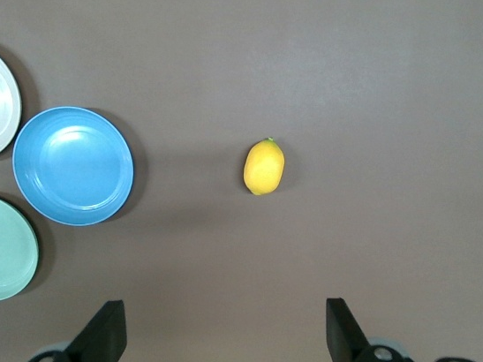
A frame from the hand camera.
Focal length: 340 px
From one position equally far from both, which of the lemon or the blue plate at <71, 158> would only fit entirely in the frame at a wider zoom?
the blue plate
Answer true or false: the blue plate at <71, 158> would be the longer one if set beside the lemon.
true
